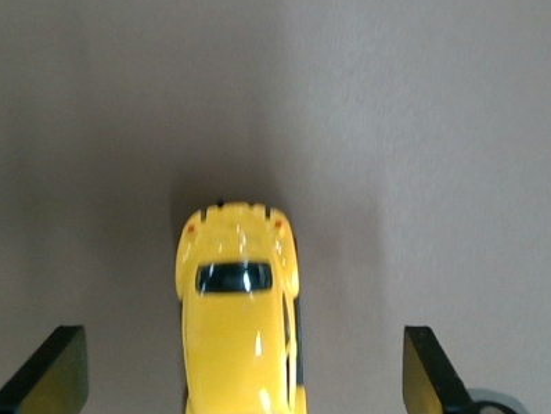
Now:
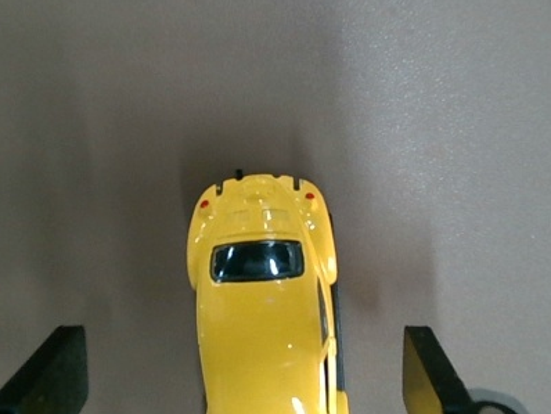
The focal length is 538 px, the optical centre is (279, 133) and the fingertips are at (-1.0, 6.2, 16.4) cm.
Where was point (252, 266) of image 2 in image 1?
[229, 282]
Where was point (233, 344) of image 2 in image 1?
[212, 346]
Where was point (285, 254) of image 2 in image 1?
[257, 272]
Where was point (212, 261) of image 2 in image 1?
[197, 277]
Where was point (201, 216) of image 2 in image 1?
[188, 239]
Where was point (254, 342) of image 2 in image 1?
[229, 344]
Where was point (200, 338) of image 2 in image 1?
[184, 340]
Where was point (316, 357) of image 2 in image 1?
[280, 358]
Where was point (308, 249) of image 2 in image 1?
[275, 269]
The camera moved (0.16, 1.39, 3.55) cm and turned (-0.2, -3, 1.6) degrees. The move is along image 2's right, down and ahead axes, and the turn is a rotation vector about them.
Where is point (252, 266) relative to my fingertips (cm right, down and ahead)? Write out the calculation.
In image 1: (229, 282)
Lens distortion: small
With the camera's turn undone = (229, 282) rotated by (0.2, 3, -1.6) degrees = (261, 280)
Disparity in y = 280 − 266 = 14 px
Pixels from centre = 280 − 133 = 147 px
Depth = (focal length × move down − pixels from centre × move ahead) ÷ disparity = (538 × 1.39 − 147 × 3.55) ÷ 14 = (747.82 − 521.85) ÷ 14 = 225.97 ÷ 14 = 16.1 cm
Right of the camera = (x − centre x) × depth ÷ focal length = (252 − 279) × 16.1 ÷ 538 = -0.8 cm
Down from the camera = (y − centre y) × depth ÷ focal length = (266 − 133) × 16.1 ÷ 538 = 4.0 cm
Offset = (right, down, depth) − fingertips = (-0.8, 4.0, 16.1) − (-1.0, 6.2, 16.4) = (0.2, -2.2, -0.3) cm
Between the fingers? no
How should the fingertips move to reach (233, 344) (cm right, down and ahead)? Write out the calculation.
In image 1: (212, 346)
Lens distortion: small
With the camera's turn undone = (212, 346) rotated by (0.2, 3, -1.6) degrees = (246, 344)
Disparity in x = 246 − 233 = 13 px
Pixels from centre = 246 − 279 = -33 px
Depth = (focal length × move right − pixels from centre × move ahead) ÷ disparity = (538 × 0.16 − (-33) × 3.55) ÷ 13 = (86.08 − (-117.15)) ÷ 13 = 203.23 ÷ 13 = 15.6 cm
Right of the camera = (x − centre x) × depth ÷ focal length = (233 − 279) × 15.6 ÷ 538 = -1.3 cm
Down from the camera = (y − centre y) × depth ÷ focal length = (344 − 133) × 15.6 ÷ 538 = 6.1 cm
Offset = (right, down, depth) − fingertips = (-1.3, 6.1, 15.6) − (-1.0, 6.2, 16.4) = (-0.3, -0.1, -0.8) cm
Between the fingers? yes
